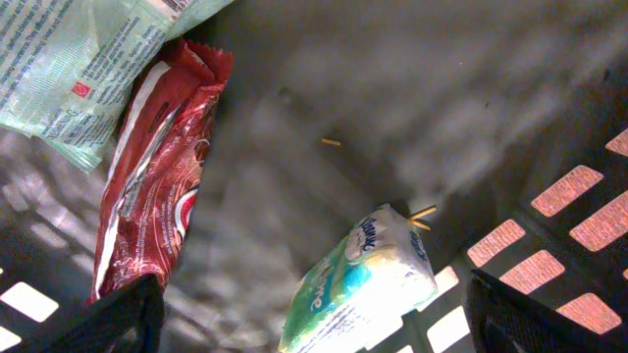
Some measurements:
The distance from the fingertips to the red packet near (147, 196) is 0.100 m.
The arm's lateral step to align the jaws with the green-and-white wrapped pack near (363, 284) is 0.021 m right.
Relative to where the gripper currently aims, the pale green packet near (79, 68) lies 0.088 m left and 0.057 m up.
